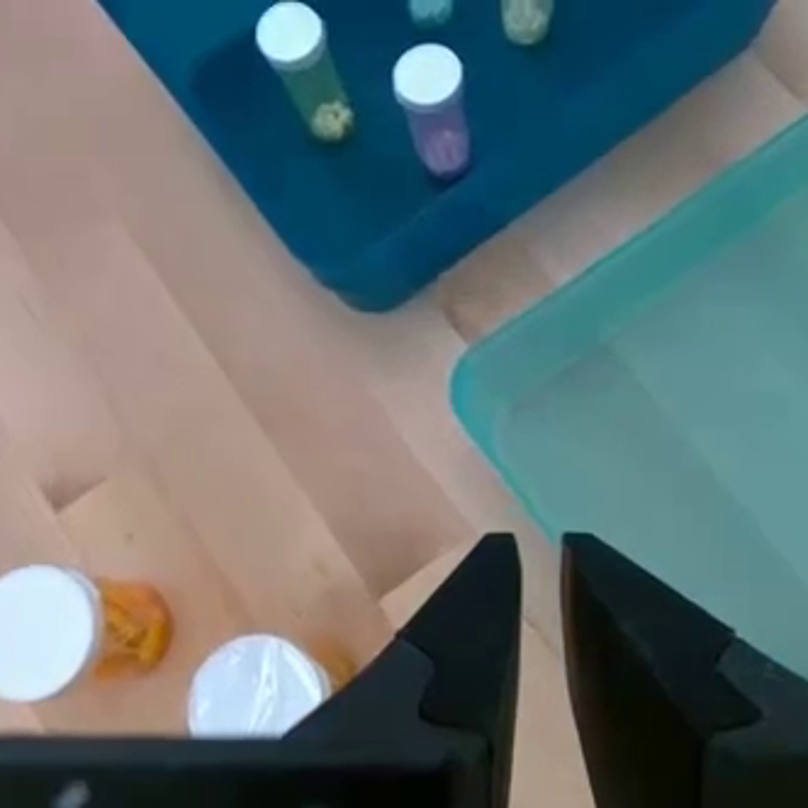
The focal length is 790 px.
Prompt: Which way is the white cap located at (35, 621) from the gripper, left or right?
(a) left
(b) right
Response: a

Prompt: If the end effector travels 70 mm straight along where it's pointed, does it stop short of the white cap located at (35, 621)?
(a) No
(b) Yes
Response: b

